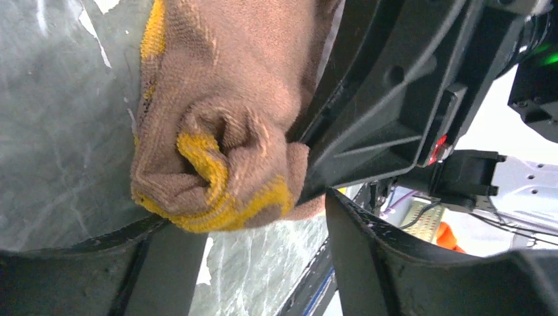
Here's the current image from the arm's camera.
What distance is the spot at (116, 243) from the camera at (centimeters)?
7.5 centimeters.
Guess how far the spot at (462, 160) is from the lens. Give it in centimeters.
40.0 centimeters.
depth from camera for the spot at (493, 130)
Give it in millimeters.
624 millimeters.
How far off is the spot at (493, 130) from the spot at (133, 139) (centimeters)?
74.4 centimeters.
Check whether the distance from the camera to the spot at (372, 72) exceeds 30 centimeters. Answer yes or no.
No.
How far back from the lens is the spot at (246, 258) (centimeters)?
19.8 centimeters.
